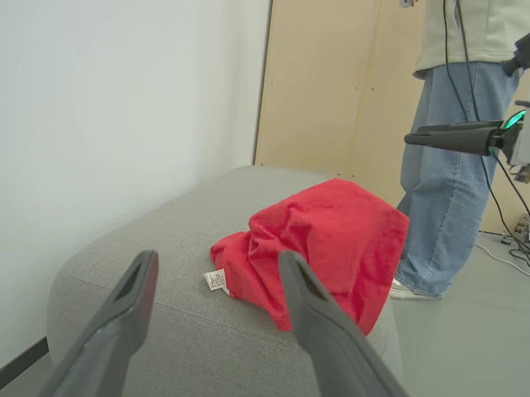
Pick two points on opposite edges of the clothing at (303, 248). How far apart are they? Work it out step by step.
Physical size ≈ 21.3 cm
Edges: (251, 217), (386, 298)
Size in the image = √((386 - 251)² + (298 - 217)²) = 157 px
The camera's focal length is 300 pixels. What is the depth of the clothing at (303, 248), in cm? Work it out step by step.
Distance = focal length × physical size / size in the image = 300 × 21.3 / 157 = 40.7 cm
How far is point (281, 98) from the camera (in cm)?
193.9
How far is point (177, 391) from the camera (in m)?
0.447
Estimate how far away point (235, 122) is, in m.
1.629
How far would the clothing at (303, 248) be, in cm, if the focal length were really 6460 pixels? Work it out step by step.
Distance = focal length × physical size / size in the image = 6460 × 21.3 / 157 = 876.4 cm
